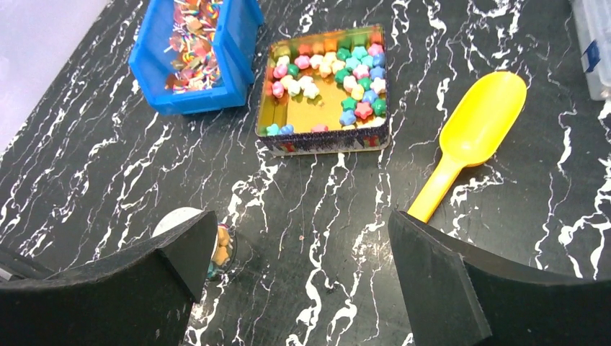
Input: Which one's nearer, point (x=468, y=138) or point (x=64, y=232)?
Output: Point (x=468, y=138), I think.
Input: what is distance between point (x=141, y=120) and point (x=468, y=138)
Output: Estimated: 53.0cm.
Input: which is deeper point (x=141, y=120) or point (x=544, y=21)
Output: Farther: point (x=141, y=120)
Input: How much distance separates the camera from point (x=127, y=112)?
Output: 58.2cm or so.
